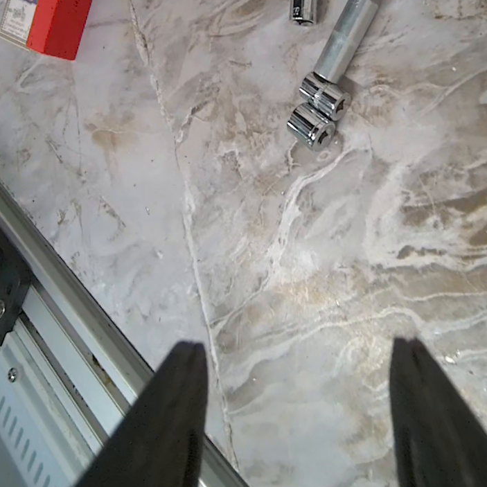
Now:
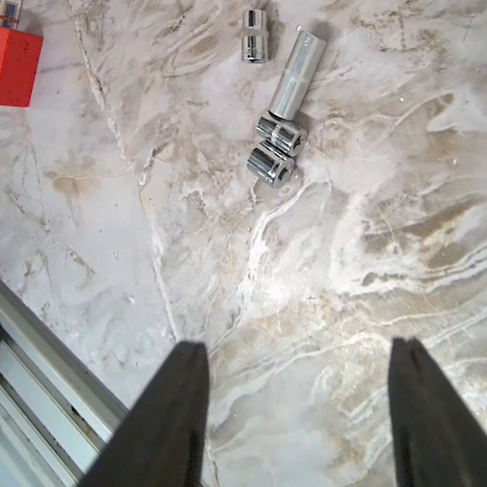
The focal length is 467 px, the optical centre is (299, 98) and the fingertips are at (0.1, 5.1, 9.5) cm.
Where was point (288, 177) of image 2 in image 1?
[328, 141]
